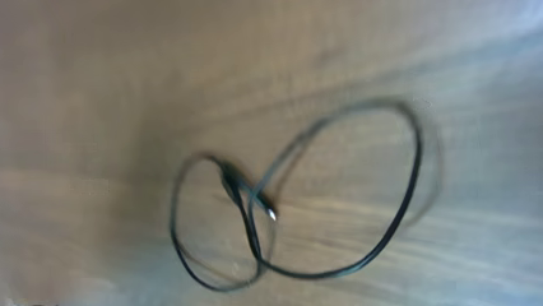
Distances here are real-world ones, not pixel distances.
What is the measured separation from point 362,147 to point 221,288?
248 mm

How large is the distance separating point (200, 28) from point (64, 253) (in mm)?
516

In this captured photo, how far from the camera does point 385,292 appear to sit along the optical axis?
13.36 inches

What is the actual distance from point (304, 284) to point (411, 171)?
0.157 meters

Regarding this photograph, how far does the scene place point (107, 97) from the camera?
0.542m

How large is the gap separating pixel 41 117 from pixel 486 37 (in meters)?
0.652

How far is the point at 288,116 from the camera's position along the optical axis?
1.215 ft

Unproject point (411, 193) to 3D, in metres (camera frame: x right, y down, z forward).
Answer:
(0.106, 0.031, 0.313)

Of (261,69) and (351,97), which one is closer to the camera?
(351,97)

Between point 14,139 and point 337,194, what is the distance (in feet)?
2.199

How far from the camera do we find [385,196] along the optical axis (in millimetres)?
326

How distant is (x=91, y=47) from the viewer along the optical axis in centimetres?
54.7

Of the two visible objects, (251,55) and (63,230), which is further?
(63,230)

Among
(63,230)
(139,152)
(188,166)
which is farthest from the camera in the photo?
(63,230)

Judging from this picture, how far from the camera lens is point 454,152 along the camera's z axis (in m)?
0.289

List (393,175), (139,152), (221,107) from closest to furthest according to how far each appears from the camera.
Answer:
(393,175), (221,107), (139,152)

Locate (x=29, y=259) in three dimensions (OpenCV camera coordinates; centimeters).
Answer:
(-49.2, 21.7, 82.2)

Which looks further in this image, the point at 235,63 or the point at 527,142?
the point at 235,63

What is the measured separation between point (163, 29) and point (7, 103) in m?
0.470

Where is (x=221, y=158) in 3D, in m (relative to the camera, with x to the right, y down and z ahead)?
(-0.052, 0.007, 0.432)

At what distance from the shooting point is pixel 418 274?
31.8 cm

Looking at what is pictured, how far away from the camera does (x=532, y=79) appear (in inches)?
10.02

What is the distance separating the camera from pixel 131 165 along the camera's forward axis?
0.534 metres
